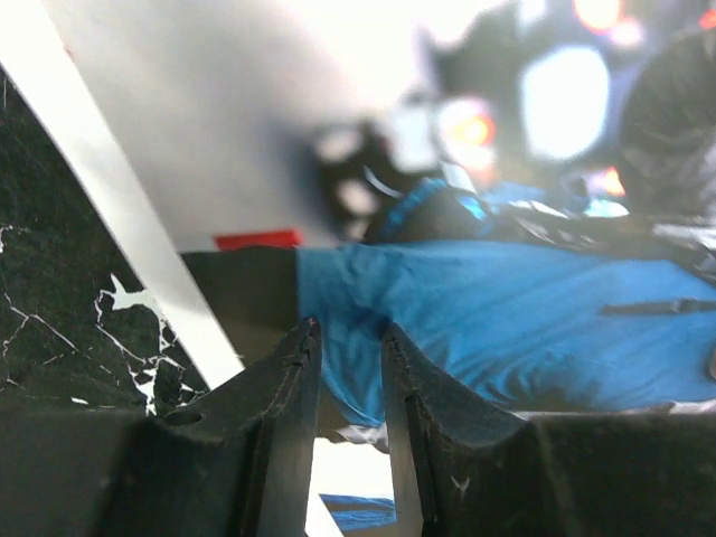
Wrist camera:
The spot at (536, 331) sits 15 cm from the camera.
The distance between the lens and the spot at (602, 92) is 11 cm.
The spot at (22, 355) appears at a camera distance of 17 cm.
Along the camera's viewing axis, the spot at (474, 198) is 13 cm out.
